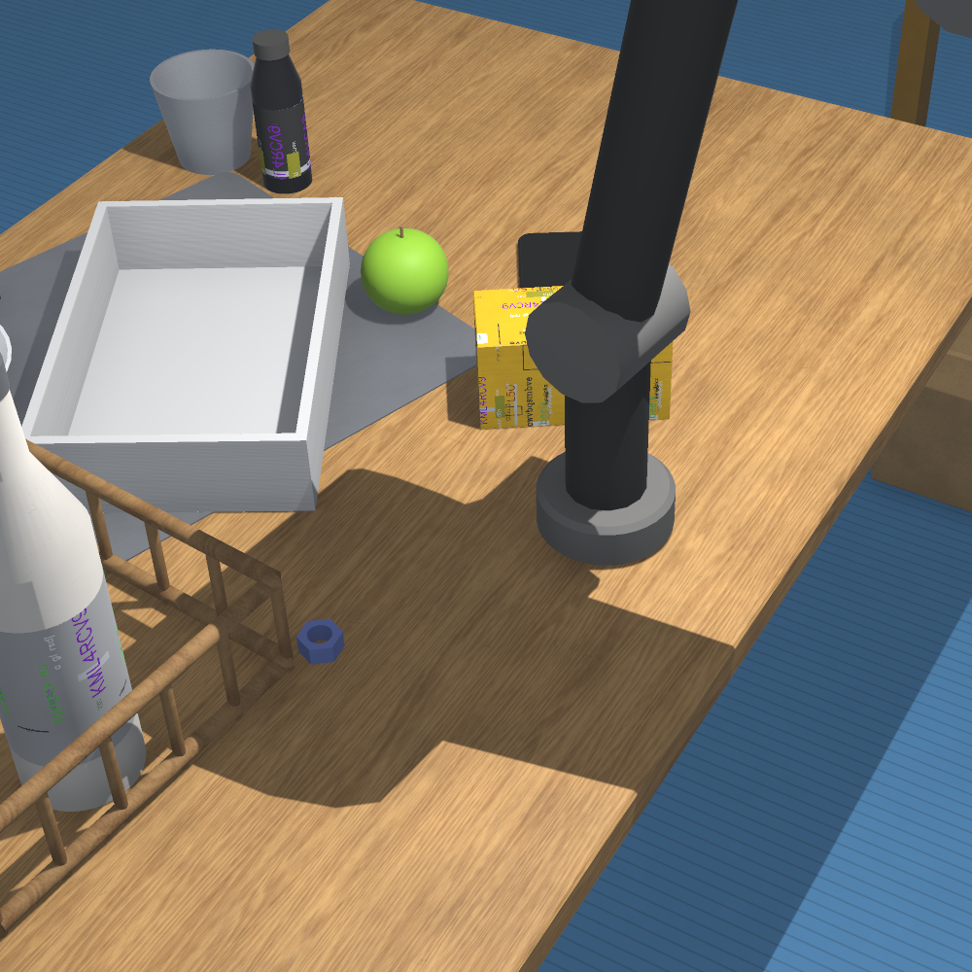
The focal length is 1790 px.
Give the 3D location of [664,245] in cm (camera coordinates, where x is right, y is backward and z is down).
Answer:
(10.4, -104.3, -14.0)

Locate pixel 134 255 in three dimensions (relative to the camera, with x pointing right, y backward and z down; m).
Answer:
(-0.286, -1.460, -0.188)

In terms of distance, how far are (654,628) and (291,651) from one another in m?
0.232

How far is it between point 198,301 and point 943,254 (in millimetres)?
603

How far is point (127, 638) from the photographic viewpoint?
3.801 ft

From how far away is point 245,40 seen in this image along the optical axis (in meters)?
3.264

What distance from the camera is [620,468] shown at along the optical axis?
1.161m

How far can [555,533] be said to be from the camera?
46.88 inches

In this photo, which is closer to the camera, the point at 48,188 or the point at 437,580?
the point at 437,580

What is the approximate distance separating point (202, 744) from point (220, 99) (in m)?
0.665

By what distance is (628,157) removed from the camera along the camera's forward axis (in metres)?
0.993

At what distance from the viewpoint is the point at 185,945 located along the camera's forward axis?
98.1 cm

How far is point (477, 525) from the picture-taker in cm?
122.9

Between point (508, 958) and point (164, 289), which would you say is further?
point (164, 289)

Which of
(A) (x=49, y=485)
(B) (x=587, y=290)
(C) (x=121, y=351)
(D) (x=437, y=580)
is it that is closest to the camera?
(A) (x=49, y=485)

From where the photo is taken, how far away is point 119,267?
1469mm

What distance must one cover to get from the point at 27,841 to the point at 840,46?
251.4 cm

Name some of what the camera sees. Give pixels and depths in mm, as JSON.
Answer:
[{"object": "bin", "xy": [198, 353], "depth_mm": 1380}, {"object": "cup", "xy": [209, 121], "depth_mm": 1540}]
